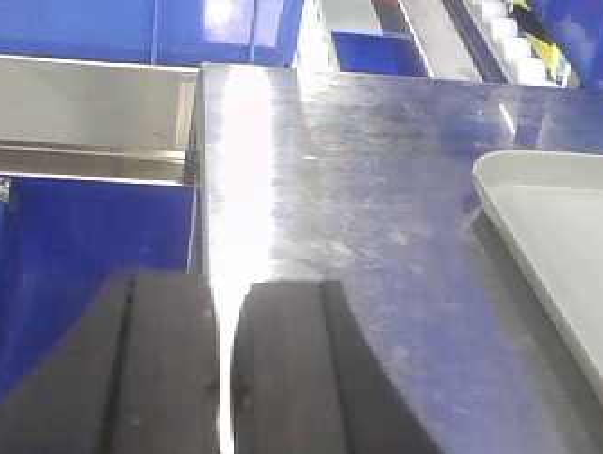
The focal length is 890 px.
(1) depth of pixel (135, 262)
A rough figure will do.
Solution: 119 centimetres
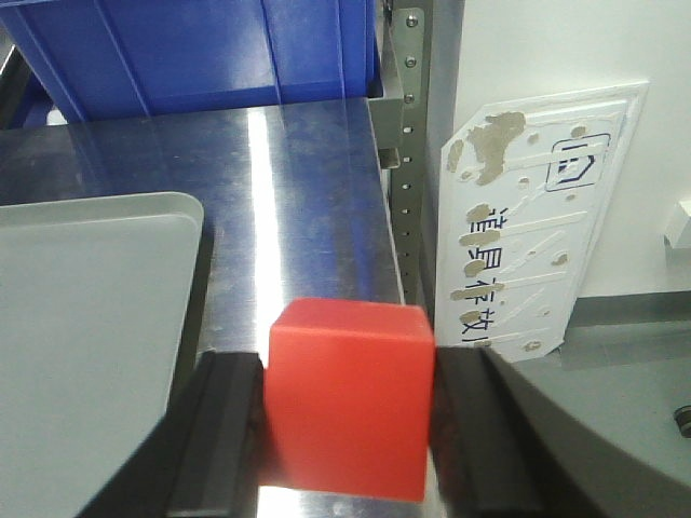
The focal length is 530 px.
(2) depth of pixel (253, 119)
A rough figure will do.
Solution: 50 centimetres
